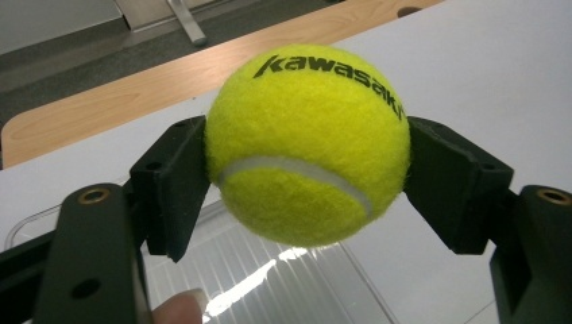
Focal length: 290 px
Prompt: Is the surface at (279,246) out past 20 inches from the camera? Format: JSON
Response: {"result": false}

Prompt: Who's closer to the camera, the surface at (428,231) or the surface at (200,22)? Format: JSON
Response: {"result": "surface at (428,231)"}

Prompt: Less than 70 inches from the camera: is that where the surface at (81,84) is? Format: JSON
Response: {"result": true}

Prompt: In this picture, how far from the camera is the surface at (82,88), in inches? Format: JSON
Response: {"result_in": 51.2}

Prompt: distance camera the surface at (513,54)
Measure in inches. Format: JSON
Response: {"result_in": 13.9}

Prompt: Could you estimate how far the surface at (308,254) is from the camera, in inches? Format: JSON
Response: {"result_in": 8.8}

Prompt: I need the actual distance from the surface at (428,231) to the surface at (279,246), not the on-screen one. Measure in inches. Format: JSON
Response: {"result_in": 4.7}

